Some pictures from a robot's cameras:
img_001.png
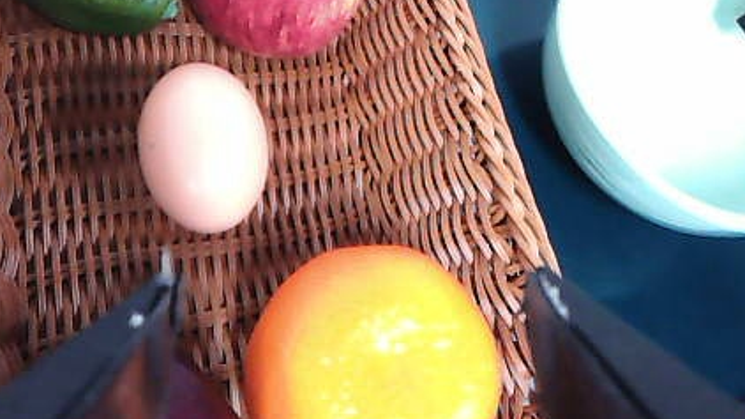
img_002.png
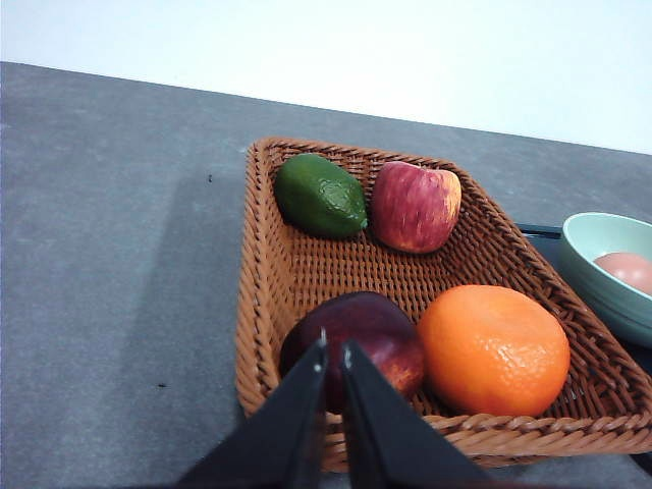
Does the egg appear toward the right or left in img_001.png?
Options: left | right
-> left
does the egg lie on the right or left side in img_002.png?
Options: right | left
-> right
